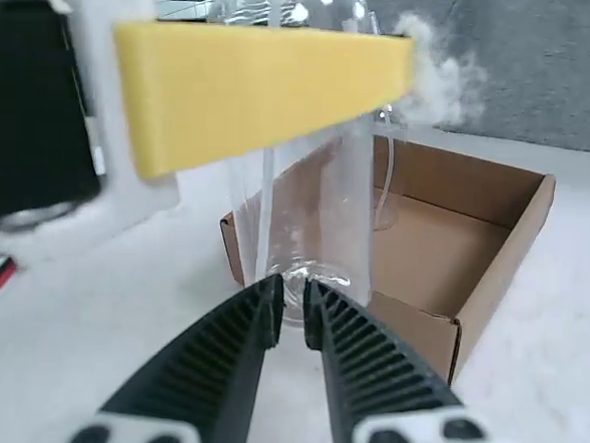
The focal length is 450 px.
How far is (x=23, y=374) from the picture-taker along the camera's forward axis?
0.28m

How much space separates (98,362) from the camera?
279mm

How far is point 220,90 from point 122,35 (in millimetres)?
17

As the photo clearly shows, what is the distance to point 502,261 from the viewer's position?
26.8cm

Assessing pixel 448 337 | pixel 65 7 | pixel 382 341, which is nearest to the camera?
pixel 65 7

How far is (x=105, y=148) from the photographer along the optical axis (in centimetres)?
7.1

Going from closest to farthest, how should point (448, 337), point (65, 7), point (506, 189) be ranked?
point (65, 7), point (448, 337), point (506, 189)

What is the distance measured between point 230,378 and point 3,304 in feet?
1.00

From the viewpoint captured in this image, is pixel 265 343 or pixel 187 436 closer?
pixel 187 436

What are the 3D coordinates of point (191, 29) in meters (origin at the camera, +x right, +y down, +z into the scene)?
(-0.016, -0.030, 0.072)

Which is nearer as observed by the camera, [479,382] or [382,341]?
[382,341]

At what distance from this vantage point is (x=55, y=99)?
0.218ft

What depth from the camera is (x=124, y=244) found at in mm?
371

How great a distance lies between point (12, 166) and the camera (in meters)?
0.07

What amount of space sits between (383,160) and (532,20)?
0.614ft

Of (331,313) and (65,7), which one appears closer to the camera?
(65,7)

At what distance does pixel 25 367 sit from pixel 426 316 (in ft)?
0.79

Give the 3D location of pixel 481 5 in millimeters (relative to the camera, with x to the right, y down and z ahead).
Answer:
(175, -203, 423)

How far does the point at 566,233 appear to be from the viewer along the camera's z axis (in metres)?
0.35

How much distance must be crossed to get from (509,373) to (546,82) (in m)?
0.31

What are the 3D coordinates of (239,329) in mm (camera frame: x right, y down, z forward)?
(-14, 27, 112)

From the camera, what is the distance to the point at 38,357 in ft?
0.94
